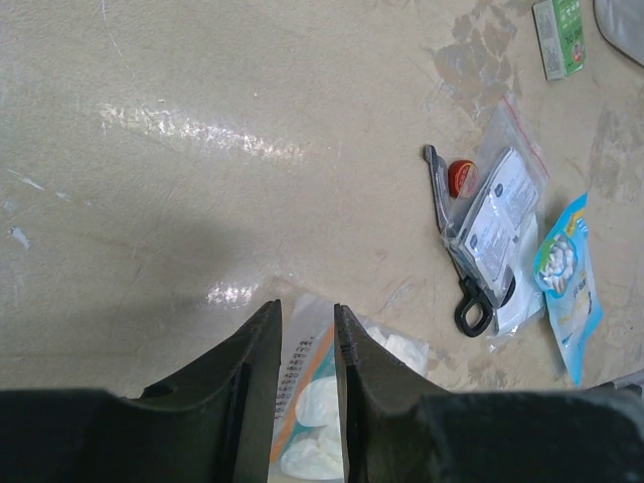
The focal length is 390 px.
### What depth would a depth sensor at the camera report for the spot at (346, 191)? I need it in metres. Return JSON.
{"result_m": 0.214}

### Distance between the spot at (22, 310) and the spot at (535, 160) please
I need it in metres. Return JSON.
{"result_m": 0.340}

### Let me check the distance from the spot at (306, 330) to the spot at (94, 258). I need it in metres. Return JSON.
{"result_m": 0.098}

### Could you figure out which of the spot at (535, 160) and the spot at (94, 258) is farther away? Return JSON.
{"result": "spot at (535, 160)"}

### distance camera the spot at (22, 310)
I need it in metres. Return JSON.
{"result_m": 0.141}

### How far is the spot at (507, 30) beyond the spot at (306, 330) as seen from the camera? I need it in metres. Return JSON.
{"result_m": 0.077}

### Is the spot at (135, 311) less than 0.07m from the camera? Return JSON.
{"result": false}

